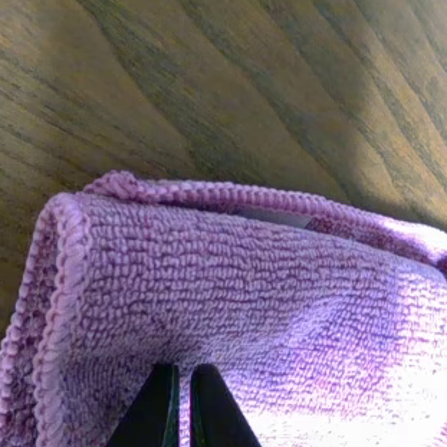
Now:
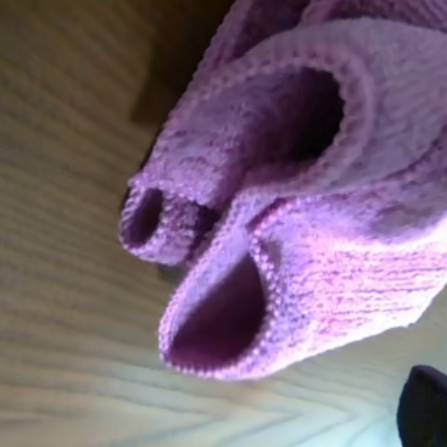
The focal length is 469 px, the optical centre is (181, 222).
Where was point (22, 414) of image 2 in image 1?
out of view
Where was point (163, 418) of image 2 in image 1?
out of view
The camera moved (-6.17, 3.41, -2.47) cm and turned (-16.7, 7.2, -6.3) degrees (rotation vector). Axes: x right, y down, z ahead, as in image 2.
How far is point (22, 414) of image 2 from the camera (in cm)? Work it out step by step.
In image 1: out of view, so can't triangulate
Estimated depth: about 15.4 cm
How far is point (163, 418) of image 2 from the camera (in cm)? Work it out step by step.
In image 1: out of view, so can't triangulate
Estimated depth: about 20.8 cm
